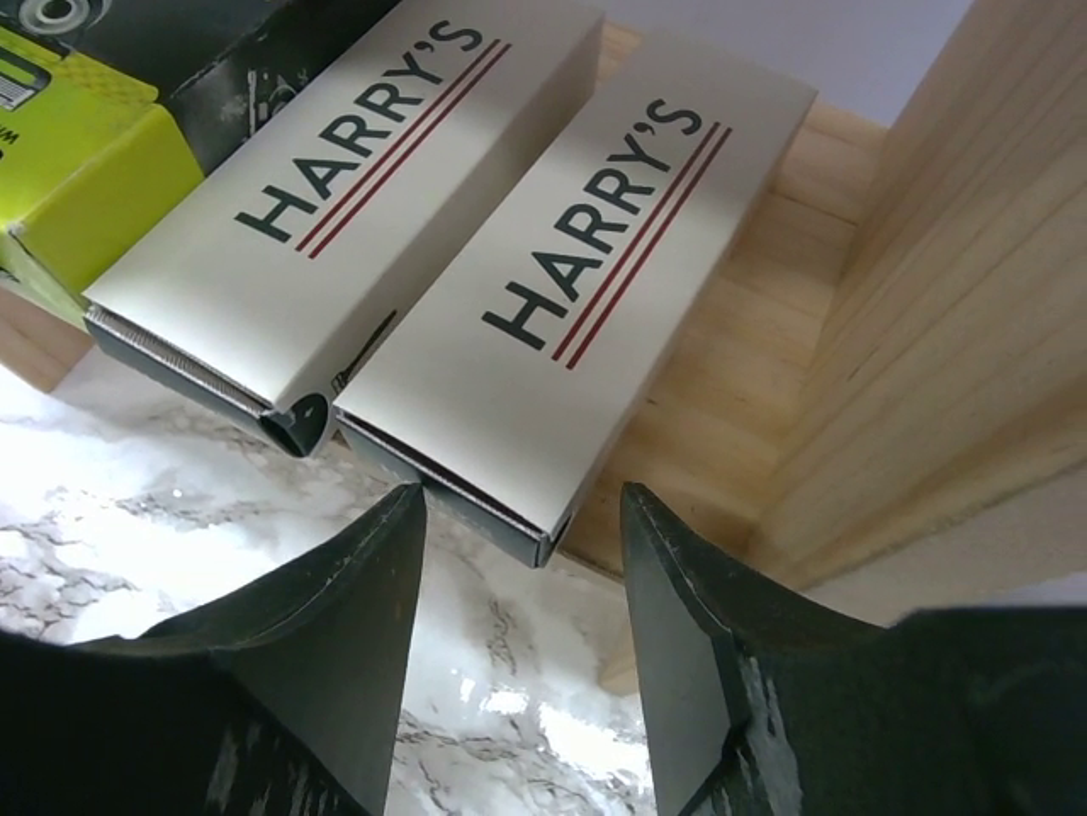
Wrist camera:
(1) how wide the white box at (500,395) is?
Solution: 0.056 m.
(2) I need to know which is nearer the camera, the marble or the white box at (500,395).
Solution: The white box.
